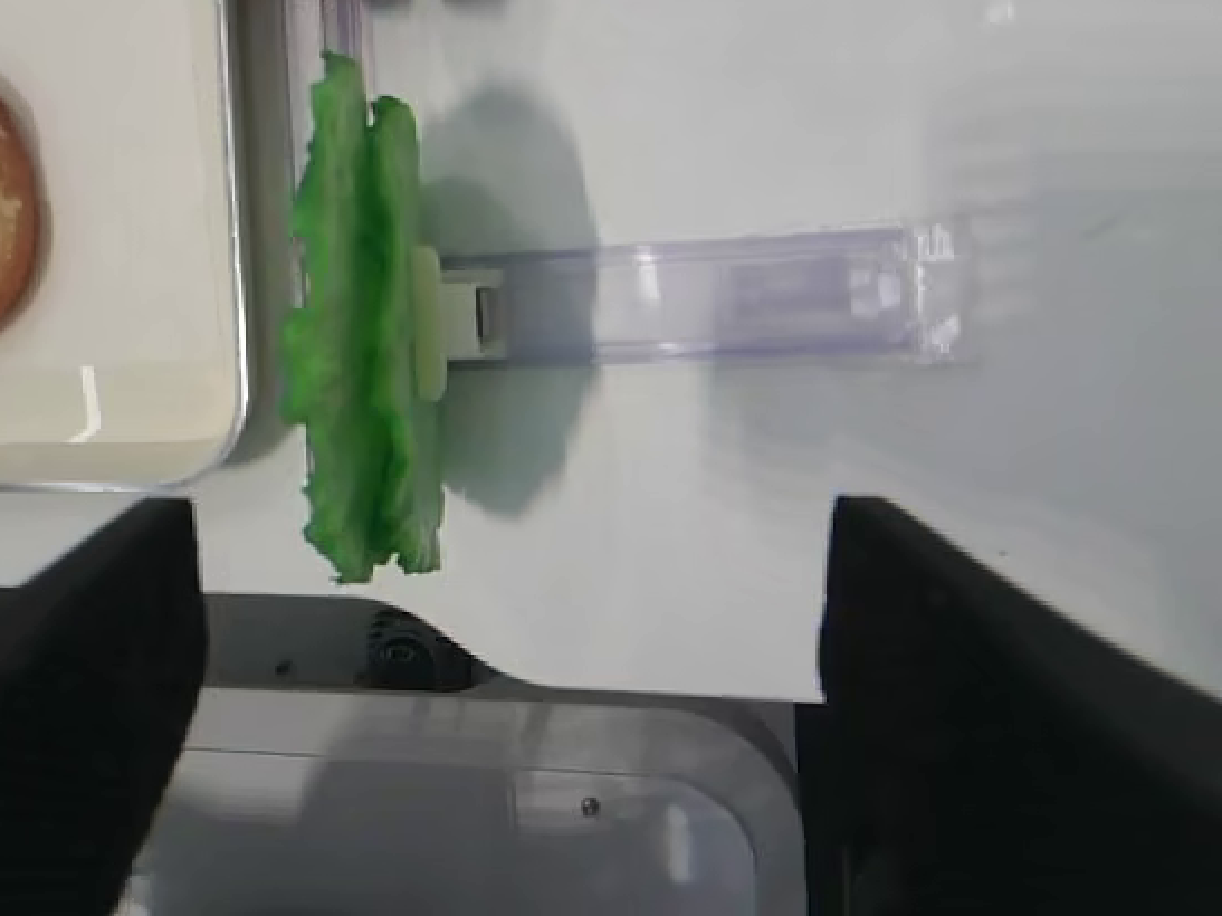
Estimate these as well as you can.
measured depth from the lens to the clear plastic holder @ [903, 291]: 295 mm
